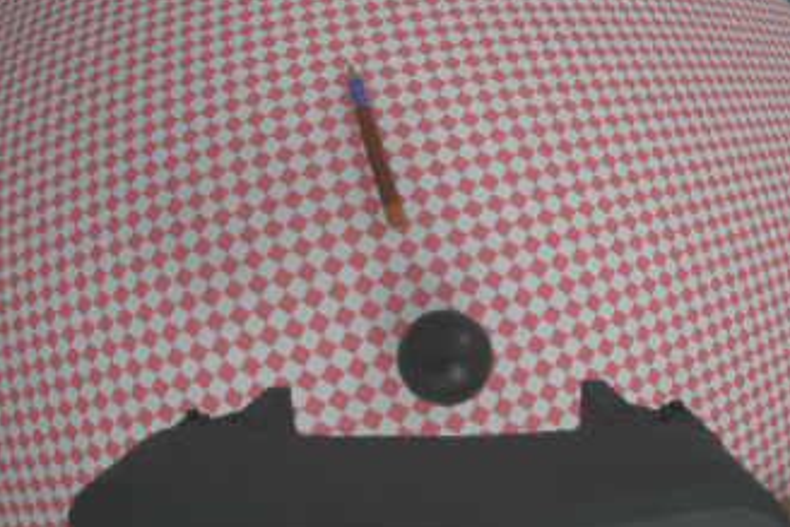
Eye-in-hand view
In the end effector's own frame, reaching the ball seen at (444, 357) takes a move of 0.002 meters to the right, 0.008 meters up and 0.035 meters forward.
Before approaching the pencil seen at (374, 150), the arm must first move 0.034 meters to the left and 0.094 meters up.
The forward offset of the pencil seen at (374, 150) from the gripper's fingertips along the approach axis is 0.092 meters.
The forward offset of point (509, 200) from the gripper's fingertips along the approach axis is 0.107 meters.
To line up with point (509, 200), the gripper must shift right.
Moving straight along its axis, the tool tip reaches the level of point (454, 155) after 0.109 meters.
